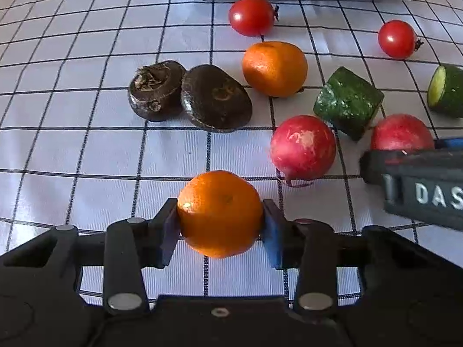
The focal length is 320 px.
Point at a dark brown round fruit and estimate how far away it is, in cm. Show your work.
Pixel: (214, 101)
Opposite edges: (194, 67), (233, 130)
Apparent size = √((233 - 194)² + (130 - 67)²) = 74 px
Real size ≈ 4.4 cm
Distance = focal length × real size / apparent size = 320 × 4.4 / 74 = 19.0 cm
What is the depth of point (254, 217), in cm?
12.9
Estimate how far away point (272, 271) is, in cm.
15.6
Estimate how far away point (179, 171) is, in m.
0.190
